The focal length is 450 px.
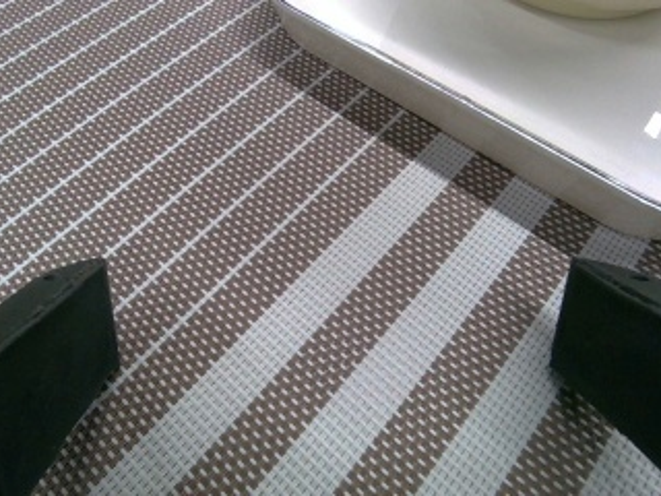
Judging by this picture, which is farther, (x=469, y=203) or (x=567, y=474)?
(x=469, y=203)

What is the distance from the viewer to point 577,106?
0.429 feet

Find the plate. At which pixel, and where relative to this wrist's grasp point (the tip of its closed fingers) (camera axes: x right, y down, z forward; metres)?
[519,94], offset (0.054, -0.050, 0.019)

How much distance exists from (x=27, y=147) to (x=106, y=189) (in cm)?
2.8

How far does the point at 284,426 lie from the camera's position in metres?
0.089

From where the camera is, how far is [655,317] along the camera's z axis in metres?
0.067

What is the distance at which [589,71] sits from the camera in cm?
13.7

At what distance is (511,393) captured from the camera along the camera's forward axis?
0.095 metres

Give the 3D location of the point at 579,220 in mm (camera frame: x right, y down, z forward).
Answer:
(61, -7, 115)

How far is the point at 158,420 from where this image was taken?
3.44 inches

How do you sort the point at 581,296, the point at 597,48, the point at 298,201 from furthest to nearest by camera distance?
the point at 597,48
the point at 298,201
the point at 581,296

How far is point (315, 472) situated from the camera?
3.37 inches

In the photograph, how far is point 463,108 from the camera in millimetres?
107

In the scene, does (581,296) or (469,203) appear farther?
(469,203)

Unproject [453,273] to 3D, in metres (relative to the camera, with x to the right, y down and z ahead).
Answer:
(0.028, 0.006, 0.107)

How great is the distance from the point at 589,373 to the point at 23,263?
119 millimetres

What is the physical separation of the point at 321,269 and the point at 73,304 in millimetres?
54

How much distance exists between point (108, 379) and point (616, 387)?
0.093 m
